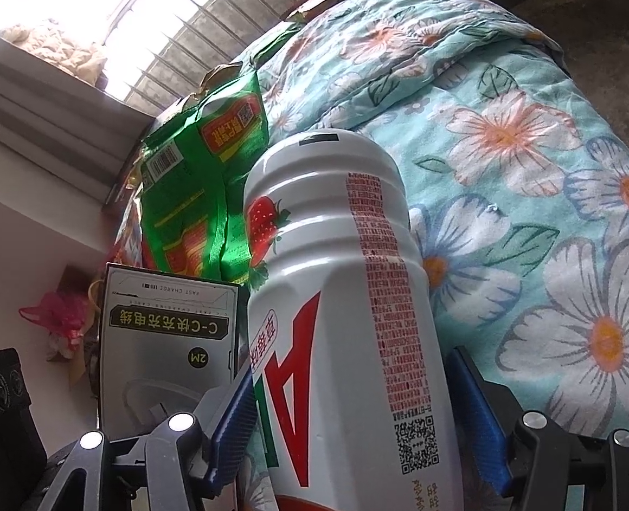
### Is the spot at [530, 459] in front of the spot at [182, 65], as seen from the camera?
Yes.

### Depth reading at the spot at [609, 436] (metres)? Digits only.
0.050

### Give me the range from the camera to the spot at [344, 142]. Use metres. Digits only.
0.106

### Please tell me the depth of the spot at [590, 305] as seen from the camera. Use metres. Digits only.
0.084

### Camera-to-white strawberry drink bottle at pixel [341, 349] range (metres)? Digits only.
0.077

### How far back from the lens is the spot at [611, 414] (metres)? Digits only.
0.065

### Say the depth of the spot at [138, 105]. Use metres. Digits only.
2.113

